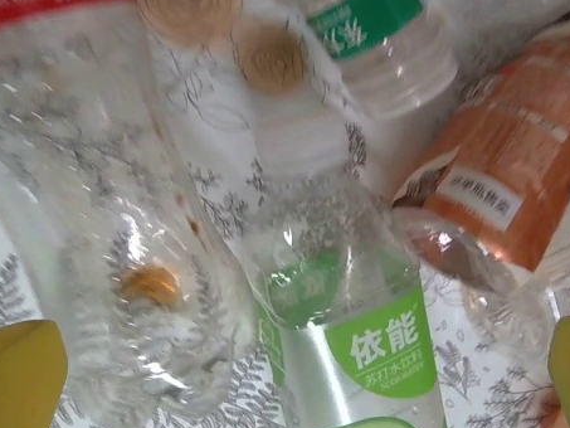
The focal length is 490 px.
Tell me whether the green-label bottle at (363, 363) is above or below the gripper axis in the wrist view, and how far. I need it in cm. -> down 5.8
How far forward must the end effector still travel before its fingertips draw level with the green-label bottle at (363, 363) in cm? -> 4.7
